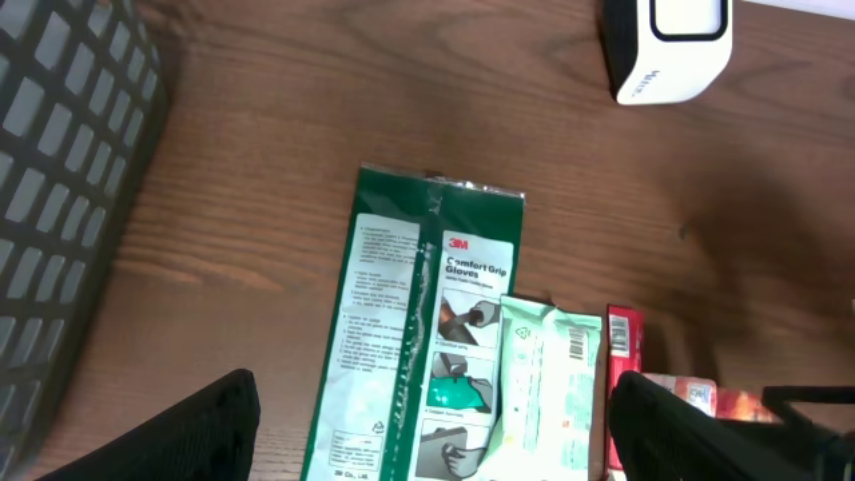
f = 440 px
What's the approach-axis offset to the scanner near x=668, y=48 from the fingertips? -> 0.318 m
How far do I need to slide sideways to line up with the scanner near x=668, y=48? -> 0.196 m to the right
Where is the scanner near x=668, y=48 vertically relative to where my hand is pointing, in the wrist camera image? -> 0.059 m up
